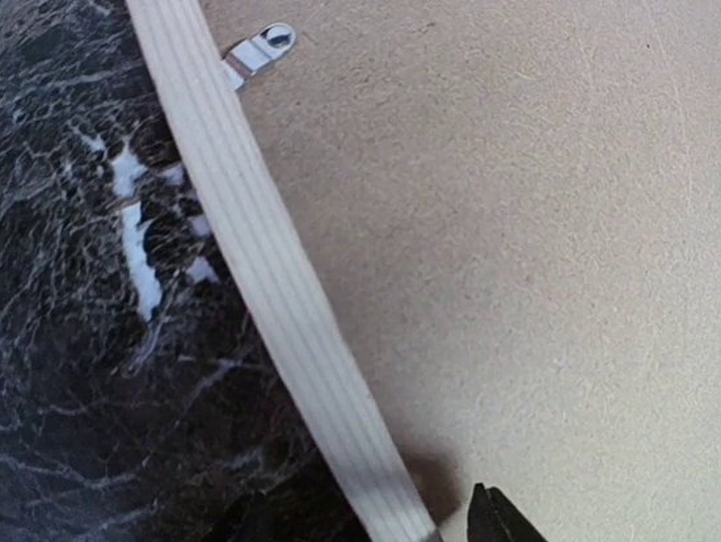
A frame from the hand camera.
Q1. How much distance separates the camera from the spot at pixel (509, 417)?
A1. The camera sees the spot at pixel (509, 417) at a depth of 11.2 centimeters.

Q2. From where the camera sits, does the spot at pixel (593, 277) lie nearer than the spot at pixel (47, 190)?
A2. Nope

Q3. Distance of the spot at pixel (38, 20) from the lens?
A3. The image puts the spot at pixel (38, 20) at a depth of 8.4 centimeters.

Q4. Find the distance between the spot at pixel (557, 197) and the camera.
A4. From the viewpoint of this photo, the spot at pixel (557, 197) is 11.8 centimeters away.

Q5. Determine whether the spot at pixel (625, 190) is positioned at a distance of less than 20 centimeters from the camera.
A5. Yep

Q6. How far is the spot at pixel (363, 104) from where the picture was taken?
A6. The estimated depth of the spot at pixel (363, 104) from the camera is 10.6 centimeters.

